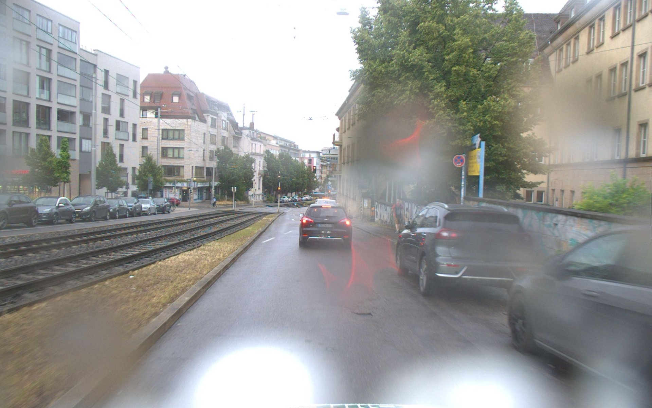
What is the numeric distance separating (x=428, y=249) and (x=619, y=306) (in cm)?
461

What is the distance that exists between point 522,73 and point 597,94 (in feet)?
55.4

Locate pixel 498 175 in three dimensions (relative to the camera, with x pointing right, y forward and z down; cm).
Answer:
(792, 2601, -114)

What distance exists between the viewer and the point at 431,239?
905cm

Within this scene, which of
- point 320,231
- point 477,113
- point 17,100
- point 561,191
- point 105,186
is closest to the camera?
point 320,231

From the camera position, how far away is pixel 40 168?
46.6 m

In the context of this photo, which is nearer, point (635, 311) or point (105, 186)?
point (635, 311)

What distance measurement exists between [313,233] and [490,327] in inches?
379

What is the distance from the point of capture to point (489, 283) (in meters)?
8.84

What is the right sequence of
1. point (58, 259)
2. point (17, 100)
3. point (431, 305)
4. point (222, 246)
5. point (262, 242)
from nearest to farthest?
1. point (431, 305)
2. point (58, 259)
3. point (222, 246)
4. point (262, 242)
5. point (17, 100)

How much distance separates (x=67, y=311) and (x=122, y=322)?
663 millimetres

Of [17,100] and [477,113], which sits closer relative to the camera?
[477,113]

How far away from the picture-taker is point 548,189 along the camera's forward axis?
4937 centimetres

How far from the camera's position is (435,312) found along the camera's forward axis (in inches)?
330

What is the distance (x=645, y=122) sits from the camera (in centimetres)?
3126

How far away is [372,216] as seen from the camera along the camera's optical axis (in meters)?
48.4

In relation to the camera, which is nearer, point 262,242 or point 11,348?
point 11,348

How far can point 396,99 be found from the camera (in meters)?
24.9

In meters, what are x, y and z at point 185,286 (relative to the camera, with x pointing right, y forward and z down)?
(-2.34, 8.78, 1.31)

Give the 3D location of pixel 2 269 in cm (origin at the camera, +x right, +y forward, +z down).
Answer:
(-663, 1105, 132)

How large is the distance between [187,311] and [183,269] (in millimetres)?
3291

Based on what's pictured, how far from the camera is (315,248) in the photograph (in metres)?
18.2

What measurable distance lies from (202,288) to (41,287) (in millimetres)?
2402
